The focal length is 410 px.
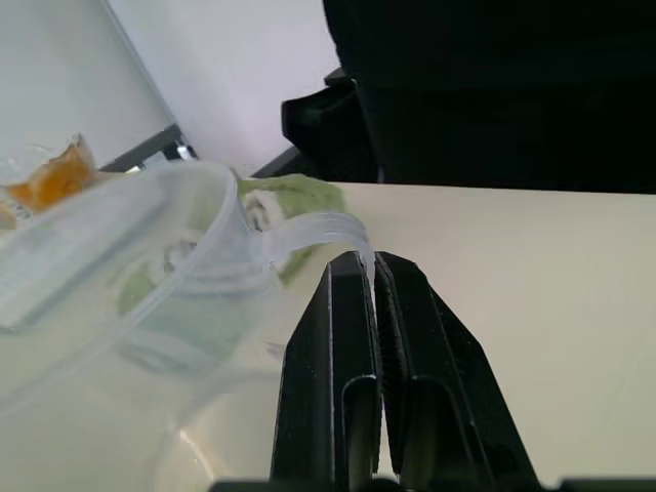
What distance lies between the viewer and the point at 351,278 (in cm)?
7.6

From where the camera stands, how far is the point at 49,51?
2.488 feet

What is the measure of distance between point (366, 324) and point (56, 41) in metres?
0.965

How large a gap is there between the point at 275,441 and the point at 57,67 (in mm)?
954

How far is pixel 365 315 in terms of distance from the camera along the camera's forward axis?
68 mm

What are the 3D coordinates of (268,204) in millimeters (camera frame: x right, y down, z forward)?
(-33, -23, 223)

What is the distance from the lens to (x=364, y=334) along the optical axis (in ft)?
0.210

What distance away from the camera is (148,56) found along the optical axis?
795 mm

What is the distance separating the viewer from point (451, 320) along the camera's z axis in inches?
2.73

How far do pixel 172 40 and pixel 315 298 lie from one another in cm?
87.9

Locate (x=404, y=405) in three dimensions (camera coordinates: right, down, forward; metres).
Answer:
(0.012, 0.024, 0.062)

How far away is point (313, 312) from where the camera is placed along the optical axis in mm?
73

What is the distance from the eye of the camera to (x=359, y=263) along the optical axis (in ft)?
0.275

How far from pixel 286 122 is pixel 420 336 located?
75.5 cm

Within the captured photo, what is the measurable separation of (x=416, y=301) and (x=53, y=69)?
951 millimetres

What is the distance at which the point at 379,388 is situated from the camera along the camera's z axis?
5.9 cm

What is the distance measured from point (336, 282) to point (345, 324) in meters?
0.011

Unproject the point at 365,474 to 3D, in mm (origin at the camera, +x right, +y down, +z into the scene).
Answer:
(6, 35, 61)
